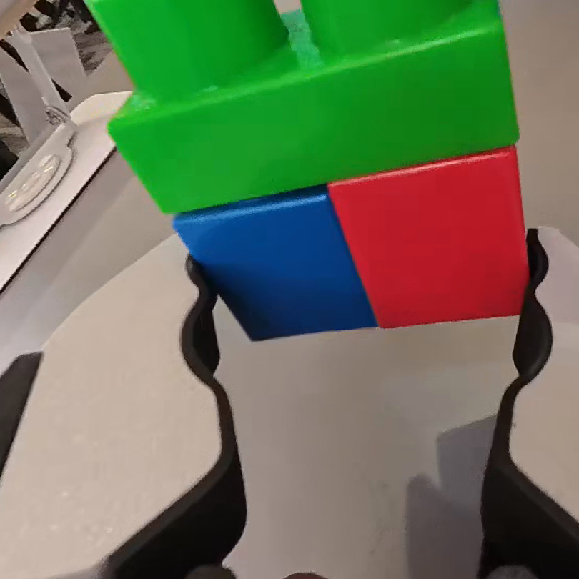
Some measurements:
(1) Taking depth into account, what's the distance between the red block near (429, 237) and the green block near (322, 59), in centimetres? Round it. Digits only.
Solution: 4
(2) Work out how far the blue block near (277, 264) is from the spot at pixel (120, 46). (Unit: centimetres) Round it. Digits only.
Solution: 5
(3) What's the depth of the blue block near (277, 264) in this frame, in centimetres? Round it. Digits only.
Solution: 11
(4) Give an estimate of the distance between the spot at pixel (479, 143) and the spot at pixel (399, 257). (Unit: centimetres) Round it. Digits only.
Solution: 3
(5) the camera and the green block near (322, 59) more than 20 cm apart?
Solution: no
